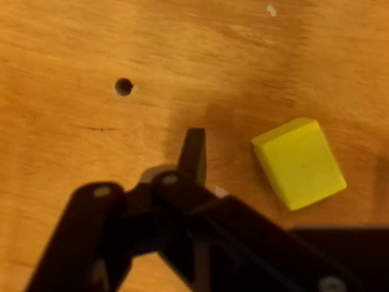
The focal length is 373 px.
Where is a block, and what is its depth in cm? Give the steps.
Location: (301, 165)
Edge pixels: (281, 125), (316, 201)
Span in pixels = √((316 − 281)² + (201 − 125)²) = 84 px
True span ≈ 3.8 cm
Distance from the camera = focal length × true span ÷ span in pixels = 373 × 3.8 ÷ 84 = 16.9 cm
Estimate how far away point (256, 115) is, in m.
0.187
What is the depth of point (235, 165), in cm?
19.1
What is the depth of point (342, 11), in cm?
17.9
